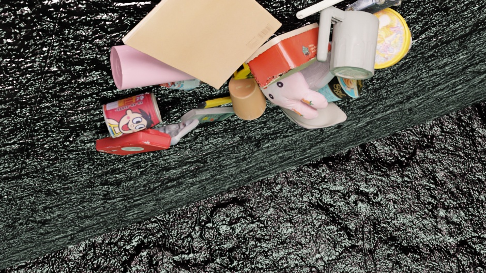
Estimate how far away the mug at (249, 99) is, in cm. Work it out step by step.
Opposite edges: (247, 78), (247, 120)
Real size parallel to the image plane ≈ 9.1 cm
Size in pixels = 120 − 78 = 42 px
Focal length ≈ 470 px
Distance = focal length × real size / size in pixels = 470 × 9.1 / 42 = 101.8 cm
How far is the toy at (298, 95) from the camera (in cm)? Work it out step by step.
Opposite edges: (278, 81), (314, 118)
Real size parallel to the image plane ≈ 10.8 cm
Size in pixels = √((314 − 278)² + (118 − 81)²) = 52 px
Distance = focal length × real size / size in pixels = 470 × 10.8 / 52 = 97.6 cm
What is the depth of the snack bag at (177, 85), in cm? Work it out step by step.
Opposite edges: (160, 86), (199, 80)
Real size parallel to the image plane ≈ 7.4 cm
Size in pixels = √((199 − 160)² + (86 − 80)²) = 39 px
Distance = focal length × real size / size in pixels = 470 × 7.4 / 39 = 89.2 cm
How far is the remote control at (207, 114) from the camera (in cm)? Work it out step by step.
Opposite edges: (181, 117), (234, 113)
Real size parallel to the image plane ≈ 13.1 cm
Size in pixels = √((234 − 181)² + (117 − 113)²) = 53 px
Distance = focal length × real size / size in pixels = 470 × 13.1 / 53 = 116.2 cm
